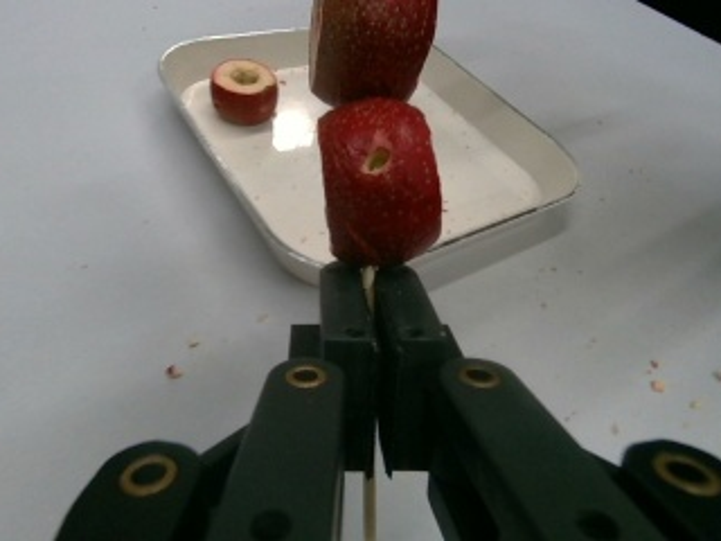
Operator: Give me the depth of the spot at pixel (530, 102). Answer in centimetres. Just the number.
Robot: 29.7
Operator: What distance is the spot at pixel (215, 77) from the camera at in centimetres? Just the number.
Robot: 19.8
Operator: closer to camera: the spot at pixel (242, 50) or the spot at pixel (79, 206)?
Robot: spot at pixel (79, 206)
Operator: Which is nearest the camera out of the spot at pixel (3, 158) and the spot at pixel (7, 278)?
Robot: spot at pixel (7, 278)
